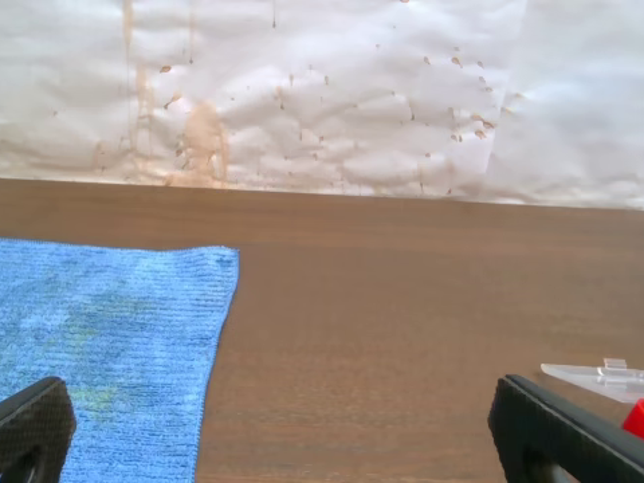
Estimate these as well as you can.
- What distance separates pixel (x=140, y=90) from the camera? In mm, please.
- 547 mm
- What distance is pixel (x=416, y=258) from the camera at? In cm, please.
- 49.3 cm
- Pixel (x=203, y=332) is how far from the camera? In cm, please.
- 34.8 cm
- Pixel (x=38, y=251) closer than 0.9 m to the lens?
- yes
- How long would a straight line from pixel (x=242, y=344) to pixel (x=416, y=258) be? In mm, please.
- 232 mm
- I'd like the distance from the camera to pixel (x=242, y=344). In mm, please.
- 346 mm
